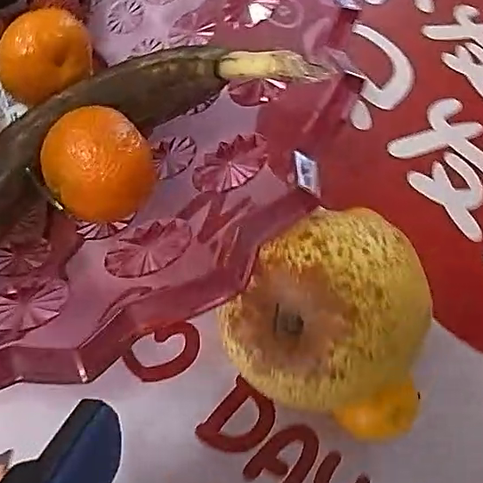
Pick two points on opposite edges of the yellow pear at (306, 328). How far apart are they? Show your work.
Real size ~ 6.7 cm
Edge pixels: (240, 371), (417, 258)
Size in the image = sqrt((417 - 240)**2 + (371 - 258)**2) = 210 px
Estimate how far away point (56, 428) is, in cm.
17.8
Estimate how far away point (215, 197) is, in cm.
17.5
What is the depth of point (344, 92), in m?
0.181
